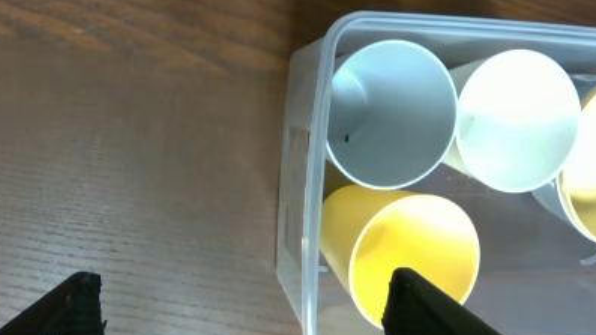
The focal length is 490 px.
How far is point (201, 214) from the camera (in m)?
0.329
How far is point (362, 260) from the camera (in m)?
0.314
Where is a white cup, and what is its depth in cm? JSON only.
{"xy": [395, 93], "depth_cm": 30.1}
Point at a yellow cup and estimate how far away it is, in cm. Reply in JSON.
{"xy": [398, 239], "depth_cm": 30.9}
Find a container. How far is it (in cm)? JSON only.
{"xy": [592, 307], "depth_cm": 36.5}
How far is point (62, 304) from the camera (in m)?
0.077
